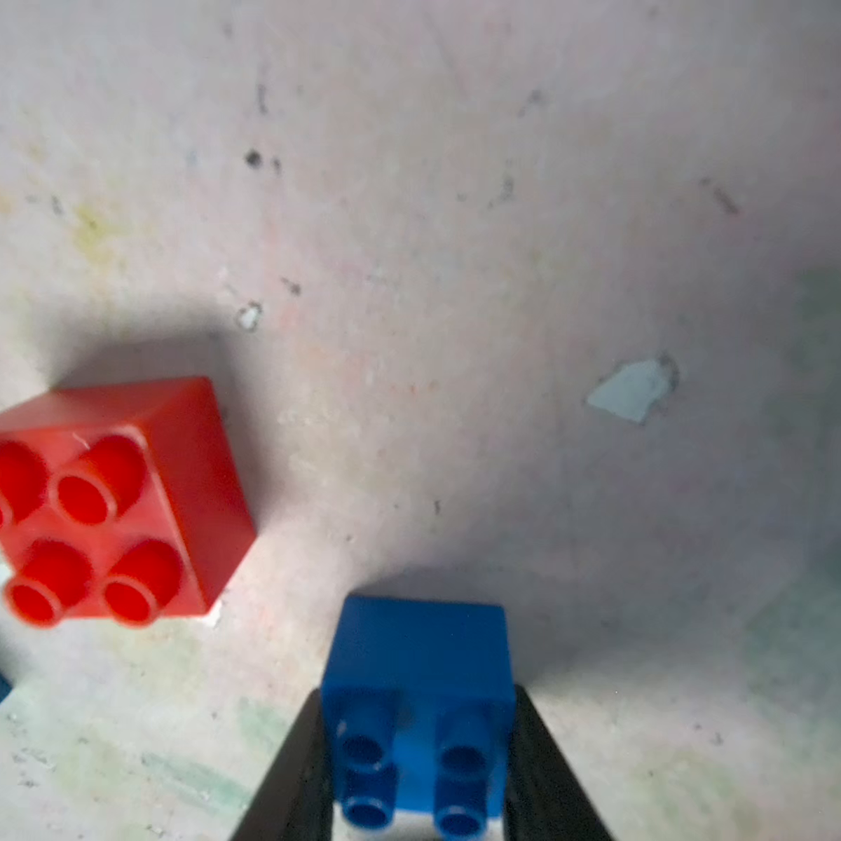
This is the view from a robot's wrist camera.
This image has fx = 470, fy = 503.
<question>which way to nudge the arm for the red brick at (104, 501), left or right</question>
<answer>left</answer>
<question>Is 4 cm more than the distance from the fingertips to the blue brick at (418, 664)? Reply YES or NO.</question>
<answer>YES.</answer>
